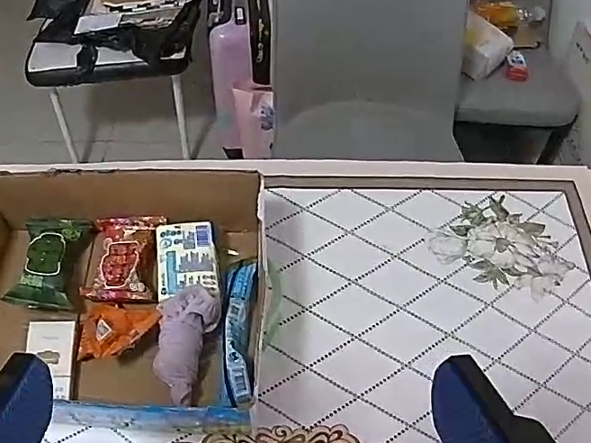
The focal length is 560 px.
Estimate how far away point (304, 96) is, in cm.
115.4
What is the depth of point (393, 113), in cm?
116.0
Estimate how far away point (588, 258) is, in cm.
61.5
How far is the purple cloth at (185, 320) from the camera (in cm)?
55.5
